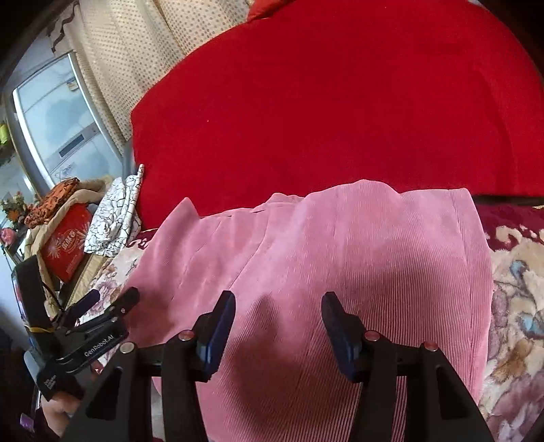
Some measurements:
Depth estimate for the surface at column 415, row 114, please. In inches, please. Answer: About 8.8in.
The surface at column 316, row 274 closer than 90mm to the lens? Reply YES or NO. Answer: NO.
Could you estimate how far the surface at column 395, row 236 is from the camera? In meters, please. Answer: About 0.154m.
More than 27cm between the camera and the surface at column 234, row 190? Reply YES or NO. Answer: YES.
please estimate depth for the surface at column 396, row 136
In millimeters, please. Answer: About 251mm.
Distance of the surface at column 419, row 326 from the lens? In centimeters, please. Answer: About 9.7cm.
